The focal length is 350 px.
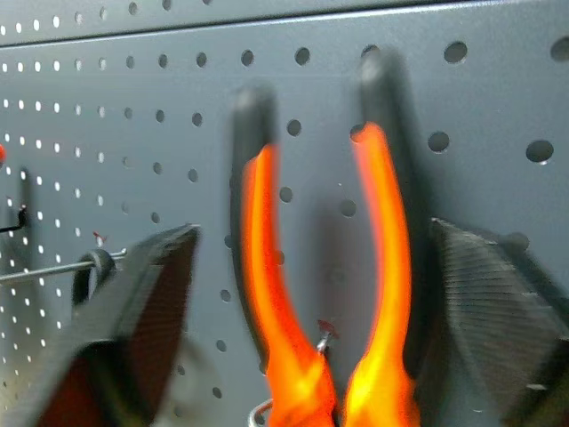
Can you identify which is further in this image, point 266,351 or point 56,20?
point 56,20

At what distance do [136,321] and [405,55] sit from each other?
0.11m

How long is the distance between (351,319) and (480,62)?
0.10m

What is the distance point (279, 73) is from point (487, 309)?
0.11 metres

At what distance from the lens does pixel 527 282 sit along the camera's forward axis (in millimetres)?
65

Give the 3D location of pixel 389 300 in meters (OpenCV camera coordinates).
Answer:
(0.030, 0.025, 0.096)

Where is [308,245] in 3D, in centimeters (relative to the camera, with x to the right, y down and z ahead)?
(1.2, 1.4, 14.0)

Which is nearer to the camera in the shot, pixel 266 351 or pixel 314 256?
pixel 266 351

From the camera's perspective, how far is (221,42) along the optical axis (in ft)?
0.49

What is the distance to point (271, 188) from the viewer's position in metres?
0.10

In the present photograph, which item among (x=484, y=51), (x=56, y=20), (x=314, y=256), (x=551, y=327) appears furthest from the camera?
(x=56, y=20)

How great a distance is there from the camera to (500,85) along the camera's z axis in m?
0.10

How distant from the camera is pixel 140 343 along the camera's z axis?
6.3 cm

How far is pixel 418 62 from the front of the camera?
0.11 meters

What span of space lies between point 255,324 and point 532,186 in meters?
0.09

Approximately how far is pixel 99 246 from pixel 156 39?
0.13m

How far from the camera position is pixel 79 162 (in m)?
0.22

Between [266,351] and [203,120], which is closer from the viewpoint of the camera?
[266,351]

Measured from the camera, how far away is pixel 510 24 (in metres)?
0.10

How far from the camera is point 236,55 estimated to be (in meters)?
0.15

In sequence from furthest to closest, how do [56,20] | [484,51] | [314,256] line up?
1. [56,20]
2. [314,256]
3. [484,51]

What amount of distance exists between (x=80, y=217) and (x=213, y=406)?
0.14m

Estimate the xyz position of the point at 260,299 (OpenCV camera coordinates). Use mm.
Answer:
(-6, 26, 102)
